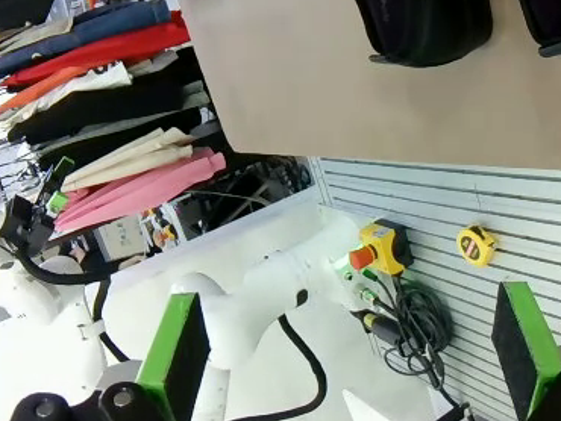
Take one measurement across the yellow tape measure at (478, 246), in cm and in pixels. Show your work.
Real span ≈ 6.1 cm
Endpoints: (459, 232), (492, 257)
Span in the image = √((492 - 459)² + (257 - 232)²) = 41 px
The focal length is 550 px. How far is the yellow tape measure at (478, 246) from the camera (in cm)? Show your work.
Distance from the camera = focal length × real span / span in the image = 550 × 6.1 / 41 = 81.8 cm
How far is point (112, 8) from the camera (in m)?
1.86
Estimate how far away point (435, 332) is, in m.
0.96
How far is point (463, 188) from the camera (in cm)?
79.0
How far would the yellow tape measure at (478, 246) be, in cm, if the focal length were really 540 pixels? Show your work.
Distance from the camera = focal length × real span / span in the image = 540 × 6.1 / 41 = 80.3 cm
